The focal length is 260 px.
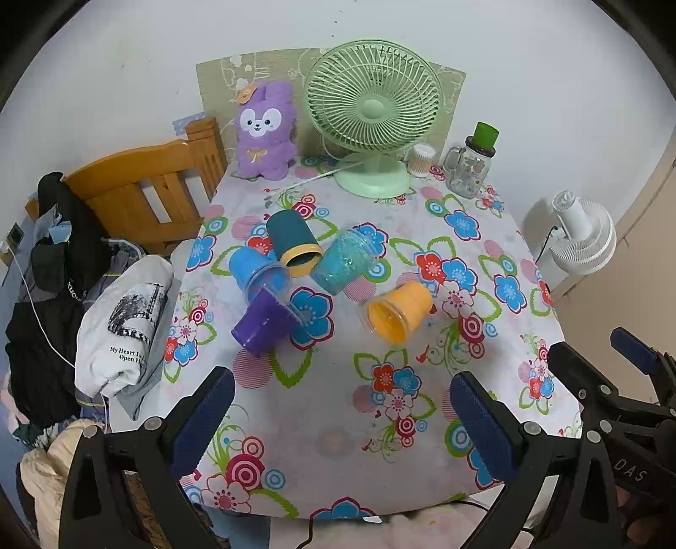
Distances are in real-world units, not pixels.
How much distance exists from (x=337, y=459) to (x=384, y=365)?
0.141 m

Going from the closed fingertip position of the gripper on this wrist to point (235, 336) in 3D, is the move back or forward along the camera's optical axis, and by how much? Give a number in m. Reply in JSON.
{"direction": "forward", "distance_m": 0.169}

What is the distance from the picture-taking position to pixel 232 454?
0.877 feet

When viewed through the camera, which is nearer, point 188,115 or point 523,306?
point 523,306

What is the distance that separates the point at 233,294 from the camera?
0.385 m

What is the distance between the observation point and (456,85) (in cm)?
41.1

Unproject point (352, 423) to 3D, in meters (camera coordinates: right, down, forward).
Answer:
(0.015, 0.165, 0.302)

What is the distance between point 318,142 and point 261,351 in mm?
514

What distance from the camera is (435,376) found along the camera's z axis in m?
0.337

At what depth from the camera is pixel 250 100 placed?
0.405m

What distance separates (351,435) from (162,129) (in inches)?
30.38

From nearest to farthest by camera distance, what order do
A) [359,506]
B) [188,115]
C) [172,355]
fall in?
1. [359,506]
2. [172,355]
3. [188,115]

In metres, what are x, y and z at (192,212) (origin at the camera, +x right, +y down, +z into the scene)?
(-0.449, -0.248, 0.668)

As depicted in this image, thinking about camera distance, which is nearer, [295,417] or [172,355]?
[295,417]

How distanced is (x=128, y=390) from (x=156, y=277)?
0.292 metres

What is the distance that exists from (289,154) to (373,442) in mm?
556

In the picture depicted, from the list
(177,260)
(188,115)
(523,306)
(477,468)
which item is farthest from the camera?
(177,260)

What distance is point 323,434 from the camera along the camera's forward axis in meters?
0.292

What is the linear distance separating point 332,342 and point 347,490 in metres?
0.204

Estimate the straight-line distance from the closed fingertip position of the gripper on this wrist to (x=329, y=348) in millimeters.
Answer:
226

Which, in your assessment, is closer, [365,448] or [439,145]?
[365,448]

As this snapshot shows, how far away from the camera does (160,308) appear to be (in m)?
0.513

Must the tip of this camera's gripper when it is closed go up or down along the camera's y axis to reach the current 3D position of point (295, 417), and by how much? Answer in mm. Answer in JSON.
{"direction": "down", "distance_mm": 122}

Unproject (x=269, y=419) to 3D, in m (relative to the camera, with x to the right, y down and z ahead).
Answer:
(-0.091, 0.161, 0.298)

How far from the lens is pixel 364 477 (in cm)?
26.5

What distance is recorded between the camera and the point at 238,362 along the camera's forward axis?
333 mm

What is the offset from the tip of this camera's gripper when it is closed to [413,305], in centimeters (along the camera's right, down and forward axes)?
(9.4, -2.0, 19.4)
